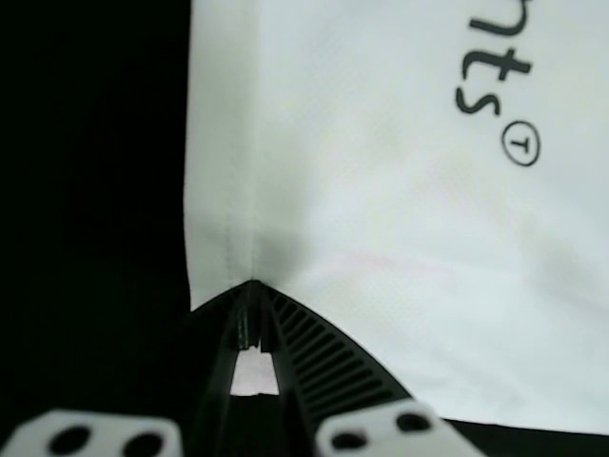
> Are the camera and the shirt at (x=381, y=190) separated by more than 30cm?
no
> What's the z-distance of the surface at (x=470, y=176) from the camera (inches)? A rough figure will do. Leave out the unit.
6
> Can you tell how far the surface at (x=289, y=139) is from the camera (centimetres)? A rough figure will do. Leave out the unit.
14
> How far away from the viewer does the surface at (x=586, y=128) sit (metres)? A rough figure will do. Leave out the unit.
0.15
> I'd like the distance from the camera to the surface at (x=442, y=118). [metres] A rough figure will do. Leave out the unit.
0.14
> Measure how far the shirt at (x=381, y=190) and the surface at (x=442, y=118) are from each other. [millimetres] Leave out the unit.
31
